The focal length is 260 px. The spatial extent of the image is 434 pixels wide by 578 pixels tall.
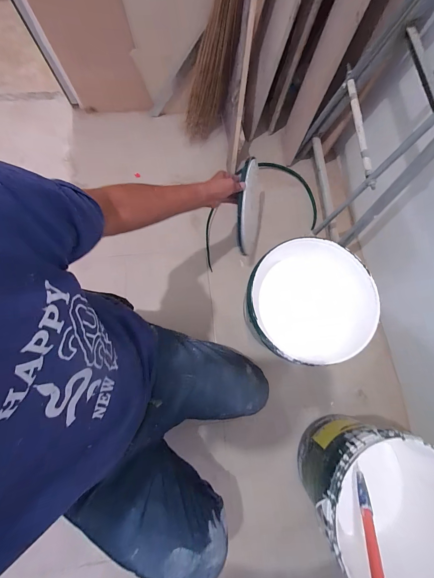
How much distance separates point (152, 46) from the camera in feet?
3.910

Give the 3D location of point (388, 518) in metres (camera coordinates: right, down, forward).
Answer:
(0.426, 0.567, 0.647)

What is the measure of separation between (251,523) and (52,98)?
1.788 m

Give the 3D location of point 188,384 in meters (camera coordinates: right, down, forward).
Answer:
(-0.060, 0.205, 0.568)

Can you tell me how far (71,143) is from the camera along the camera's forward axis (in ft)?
3.816

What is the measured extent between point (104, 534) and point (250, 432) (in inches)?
18.17

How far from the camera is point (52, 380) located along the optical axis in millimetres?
281

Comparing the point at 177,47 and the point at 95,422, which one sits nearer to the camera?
the point at 95,422

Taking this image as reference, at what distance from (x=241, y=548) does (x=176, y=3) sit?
1.912 meters

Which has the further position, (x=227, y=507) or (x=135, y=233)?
(x=135, y=233)

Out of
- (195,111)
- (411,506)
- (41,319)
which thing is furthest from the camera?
(195,111)

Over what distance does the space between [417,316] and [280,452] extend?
1.944 ft

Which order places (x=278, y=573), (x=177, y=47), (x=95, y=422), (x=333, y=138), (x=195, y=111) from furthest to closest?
(x=177, y=47) > (x=195, y=111) > (x=333, y=138) > (x=278, y=573) > (x=95, y=422)

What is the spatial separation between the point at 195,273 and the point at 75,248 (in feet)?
2.066

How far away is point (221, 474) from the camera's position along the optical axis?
2.586ft

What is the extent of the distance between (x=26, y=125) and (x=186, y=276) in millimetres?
1084

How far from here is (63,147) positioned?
1160 millimetres

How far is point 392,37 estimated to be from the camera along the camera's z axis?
0.569 metres

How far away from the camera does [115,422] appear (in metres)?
0.390

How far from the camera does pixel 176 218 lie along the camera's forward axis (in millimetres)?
1022

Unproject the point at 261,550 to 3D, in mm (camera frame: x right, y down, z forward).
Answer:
(128, 732, 751)

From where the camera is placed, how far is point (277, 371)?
916 millimetres

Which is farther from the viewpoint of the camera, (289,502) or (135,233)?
(135,233)
